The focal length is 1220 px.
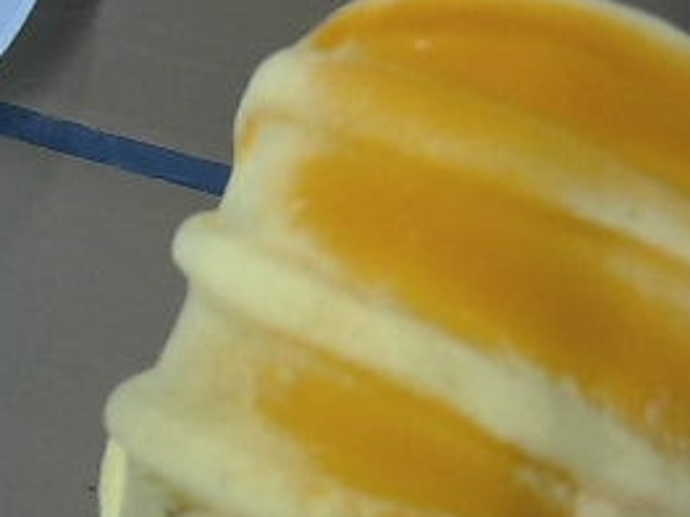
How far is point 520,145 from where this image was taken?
0.392 ft

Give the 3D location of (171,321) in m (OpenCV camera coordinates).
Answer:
(-0.057, 0.020, 0.396)

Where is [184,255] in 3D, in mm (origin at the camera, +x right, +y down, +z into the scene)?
(-17, 0, 126)

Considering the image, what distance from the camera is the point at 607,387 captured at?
0.117 meters

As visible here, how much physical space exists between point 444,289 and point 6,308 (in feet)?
0.974

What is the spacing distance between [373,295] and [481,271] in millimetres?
10

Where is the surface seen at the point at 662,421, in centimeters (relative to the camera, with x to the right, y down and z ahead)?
(3.0, 1.6, 11.9)

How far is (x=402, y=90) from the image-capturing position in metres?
0.123

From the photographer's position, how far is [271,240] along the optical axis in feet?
0.395

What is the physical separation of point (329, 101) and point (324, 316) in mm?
23

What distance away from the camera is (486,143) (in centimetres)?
12.0

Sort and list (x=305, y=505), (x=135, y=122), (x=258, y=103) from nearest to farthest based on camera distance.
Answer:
(x=305, y=505) < (x=258, y=103) < (x=135, y=122)

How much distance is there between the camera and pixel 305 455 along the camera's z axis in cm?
11.3

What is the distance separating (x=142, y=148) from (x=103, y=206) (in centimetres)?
2.2

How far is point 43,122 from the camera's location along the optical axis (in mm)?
385

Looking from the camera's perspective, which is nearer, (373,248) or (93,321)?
(373,248)

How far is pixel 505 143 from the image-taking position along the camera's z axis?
119 mm

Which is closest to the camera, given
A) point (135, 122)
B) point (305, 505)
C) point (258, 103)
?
point (305, 505)

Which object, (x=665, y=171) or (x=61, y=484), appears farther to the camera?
(x=61, y=484)

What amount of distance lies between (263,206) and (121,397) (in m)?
0.024

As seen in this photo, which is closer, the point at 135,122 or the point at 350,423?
the point at 350,423

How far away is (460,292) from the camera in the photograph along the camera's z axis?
0.380ft
